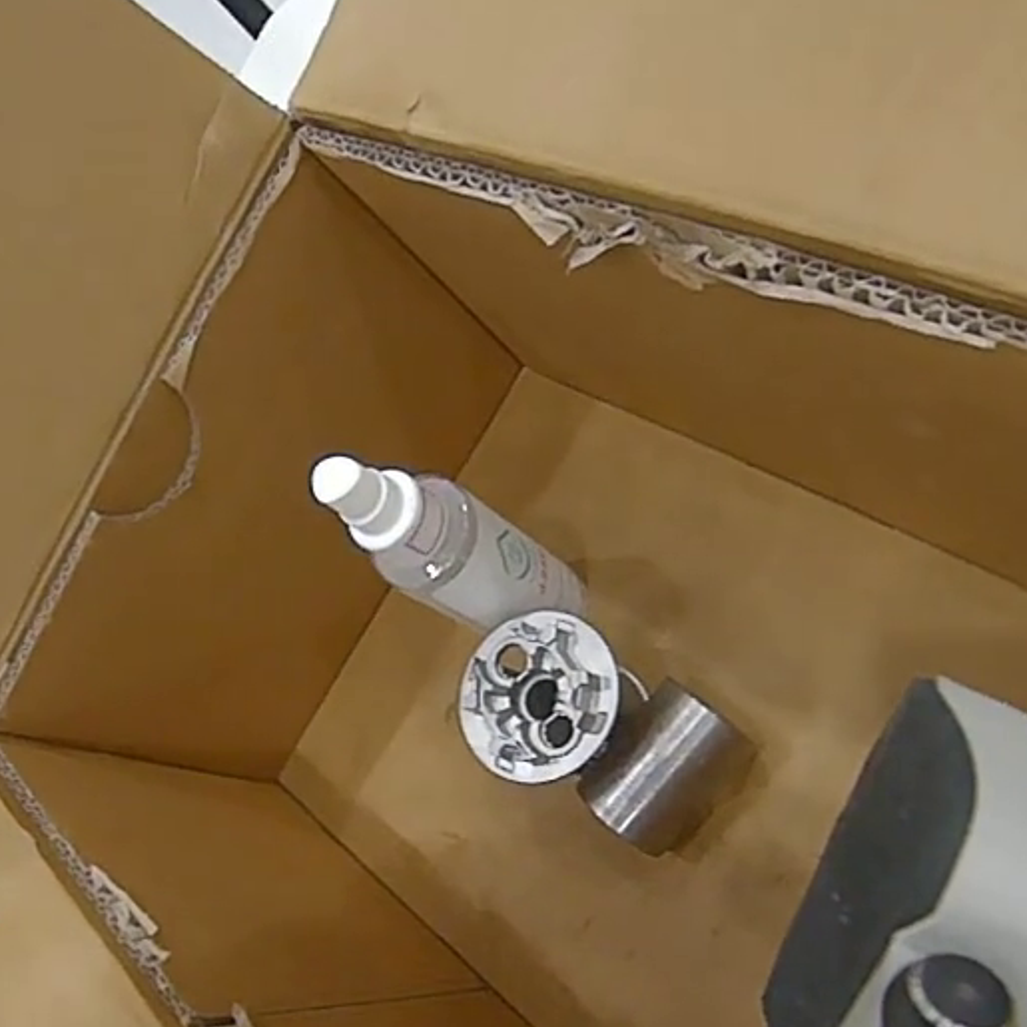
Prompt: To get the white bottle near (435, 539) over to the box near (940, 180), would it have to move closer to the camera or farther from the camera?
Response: closer

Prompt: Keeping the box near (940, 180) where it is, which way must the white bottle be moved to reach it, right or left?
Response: right

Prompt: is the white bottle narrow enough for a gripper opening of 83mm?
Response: yep

